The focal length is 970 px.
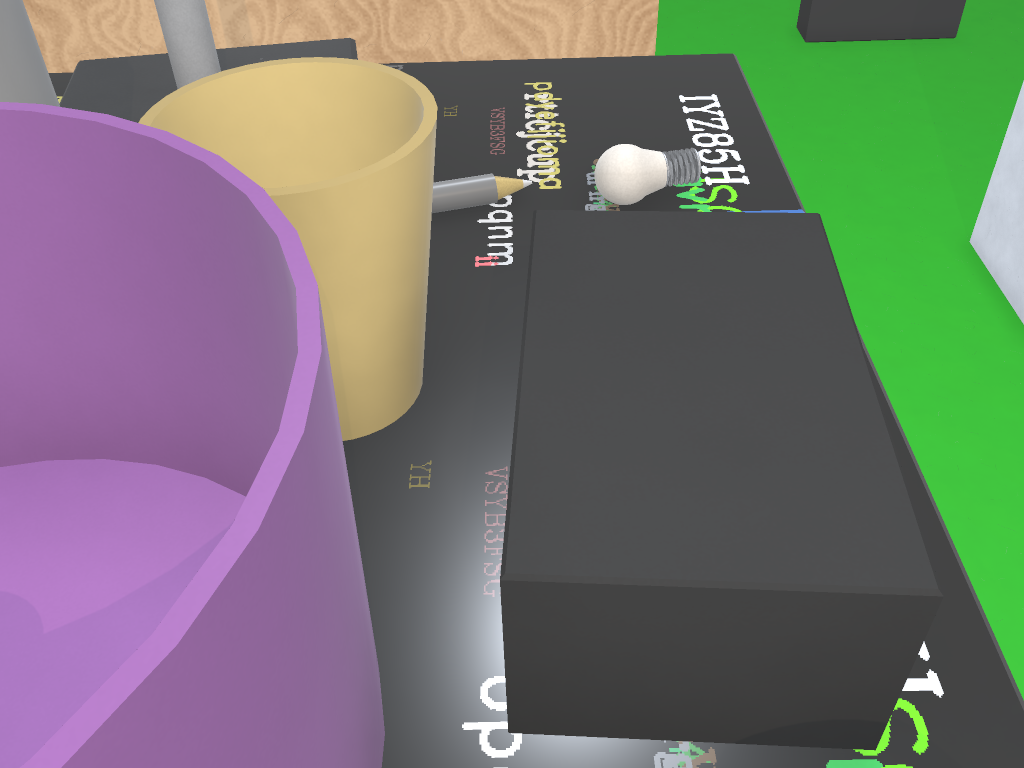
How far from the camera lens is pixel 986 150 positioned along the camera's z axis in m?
2.217

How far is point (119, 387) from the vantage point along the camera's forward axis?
222 millimetres

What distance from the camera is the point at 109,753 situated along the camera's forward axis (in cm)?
8.8

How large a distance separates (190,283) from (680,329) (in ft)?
0.322

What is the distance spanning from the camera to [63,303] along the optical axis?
208 millimetres

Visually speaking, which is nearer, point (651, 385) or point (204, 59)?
point (651, 385)

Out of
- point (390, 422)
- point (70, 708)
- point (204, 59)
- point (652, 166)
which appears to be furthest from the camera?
point (204, 59)

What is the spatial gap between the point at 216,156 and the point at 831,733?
150 mm

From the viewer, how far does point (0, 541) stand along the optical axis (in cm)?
22.0

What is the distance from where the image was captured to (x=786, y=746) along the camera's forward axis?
183mm

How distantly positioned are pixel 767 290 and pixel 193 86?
0.140m

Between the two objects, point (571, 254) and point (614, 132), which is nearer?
point (571, 254)

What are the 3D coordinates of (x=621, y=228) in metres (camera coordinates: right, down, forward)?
(0.026, -0.037, 0.229)

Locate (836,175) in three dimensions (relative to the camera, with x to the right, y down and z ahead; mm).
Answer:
(717, -461, 2151)

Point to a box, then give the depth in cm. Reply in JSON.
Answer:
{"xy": [703, 491], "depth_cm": 16.6}

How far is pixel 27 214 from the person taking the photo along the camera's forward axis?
0.194m

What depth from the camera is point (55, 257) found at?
0.657ft

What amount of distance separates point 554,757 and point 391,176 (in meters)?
0.118
